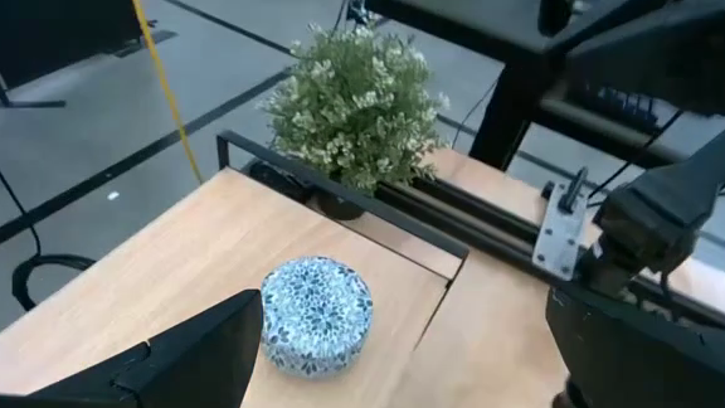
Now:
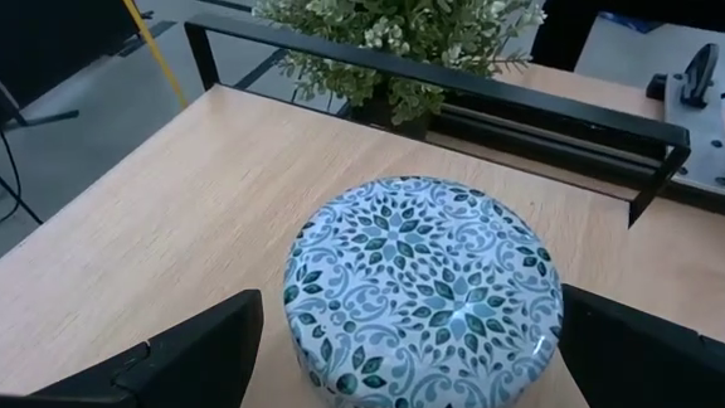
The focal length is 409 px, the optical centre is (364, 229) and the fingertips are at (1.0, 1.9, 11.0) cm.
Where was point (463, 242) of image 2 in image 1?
[335, 292]
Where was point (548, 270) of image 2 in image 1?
[367, 309]
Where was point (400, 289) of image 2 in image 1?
[303, 307]
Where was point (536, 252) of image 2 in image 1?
[366, 301]
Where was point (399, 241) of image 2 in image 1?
[308, 287]
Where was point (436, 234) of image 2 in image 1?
[325, 287]
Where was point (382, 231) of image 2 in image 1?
[302, 281]
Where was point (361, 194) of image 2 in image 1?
[298, 263]
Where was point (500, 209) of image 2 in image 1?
[357, 280]
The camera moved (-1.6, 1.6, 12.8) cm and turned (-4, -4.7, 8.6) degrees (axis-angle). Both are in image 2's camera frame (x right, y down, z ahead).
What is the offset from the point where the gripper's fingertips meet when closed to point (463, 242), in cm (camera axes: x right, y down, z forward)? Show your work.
Match in image 1: (335, 292)
Lens distortion: small
With the camera's turn undone = (335, 292) rotated by (4, 4.7, -8.6) degrees = (376, 264)
Shift in x = 376 - 463 = -87 px
Pixels from centre = 376 - 364 = 12 px
Depth = (focal length * move right - pixels from centre * move ahead) / shift = (409 * (-1.6) - 12 * 12.8) / (-87) = (-654.4 - 153.6) / (-87) = -808 / (-87) = 9.3 cm
Right of the camera = (x - centre x) * depth / focal length = (463 - 364) * 9.3 / 409 = 2.3 cm
Down from the camera = (y - centre y) * depth / focal length = (242 - 229) * 9.3 / 409 = 0.3 cm
From the fingertips = (right, down, depth) - fingertips = (2.3, 0.3, 9.3) - (1.0, 1.9, 11.0) = (1.3, -1.6, -1.7) cm
Is that point where the fingertips would close? no
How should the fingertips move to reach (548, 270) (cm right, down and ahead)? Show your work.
Match in image 1: (367, 309)
Lens distortion: small
With the camera's turn undone = (367, 309) rotated by (4, 4.7, -8.6) degrees = (410, 276)
Shift in x = 410 - 548 = -138 px
Pixels from centre = 410 - 364 = 46 px
Depth = (focal length * move right - pixels from centre * move ahead) / shift = (409 * (-1.6) - 46 * 12.8) / (-138) = (-654.4 - 588.8) / (-138) = -1243.2 / (-138) = 9.0 cm
Right of the camera = (x - centre x) * depth / focal length = (548 - 364) * 9.0 / 409 = 4.0 cm
Down from the camera = (y - centre y) * depth / focal length = (270 - 229) * 9.0 / 409 = 0.9 cm
From the fingertips = (right, down, depth) - fingertips = (4.0, 0.9, 9.0) - (1.0, 1.9, 11.0) = (3.0, -1.0, -2.0) cm
Is that point where the fingertips would close? maybe
